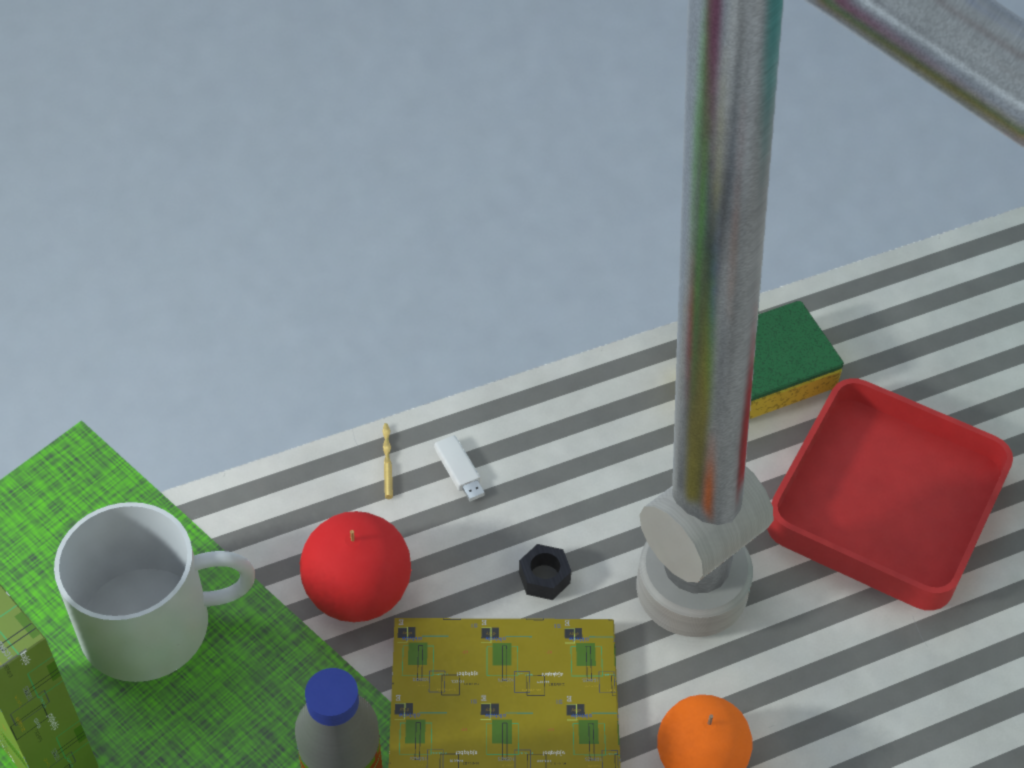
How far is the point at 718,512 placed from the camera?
1.089 meters

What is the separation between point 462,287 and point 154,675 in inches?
58.04

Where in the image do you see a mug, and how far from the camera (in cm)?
[134, 578], 119.8 cm

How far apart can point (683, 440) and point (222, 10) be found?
6.832ft

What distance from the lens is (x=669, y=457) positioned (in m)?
1.272

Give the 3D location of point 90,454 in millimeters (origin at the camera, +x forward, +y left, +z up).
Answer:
(1263, 307, -51)

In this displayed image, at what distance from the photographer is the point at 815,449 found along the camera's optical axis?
1.275 meters

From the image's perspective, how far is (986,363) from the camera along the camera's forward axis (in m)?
1.329

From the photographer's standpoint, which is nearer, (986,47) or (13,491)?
(986,47)

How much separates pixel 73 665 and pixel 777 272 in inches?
64.65

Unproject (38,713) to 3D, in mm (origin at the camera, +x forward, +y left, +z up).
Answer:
(1024, 280, -195)

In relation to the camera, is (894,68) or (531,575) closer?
(531,575)

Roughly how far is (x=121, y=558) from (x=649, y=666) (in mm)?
367

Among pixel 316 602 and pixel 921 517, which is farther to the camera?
pixel 921 517

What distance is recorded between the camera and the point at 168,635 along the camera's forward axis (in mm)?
1124

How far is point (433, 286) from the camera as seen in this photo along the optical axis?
8.461ft

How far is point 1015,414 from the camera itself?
4.267ft

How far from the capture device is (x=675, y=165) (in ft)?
8.975
